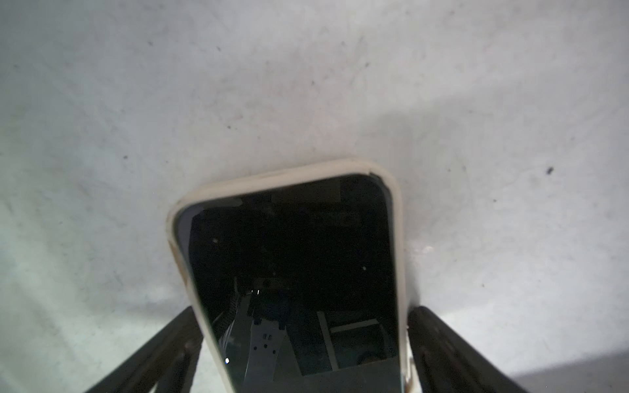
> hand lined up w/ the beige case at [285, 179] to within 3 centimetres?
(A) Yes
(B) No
B
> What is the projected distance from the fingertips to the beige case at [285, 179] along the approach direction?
0.2 inches
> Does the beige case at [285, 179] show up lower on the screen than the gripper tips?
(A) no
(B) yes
A
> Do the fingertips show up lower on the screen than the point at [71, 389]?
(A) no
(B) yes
A
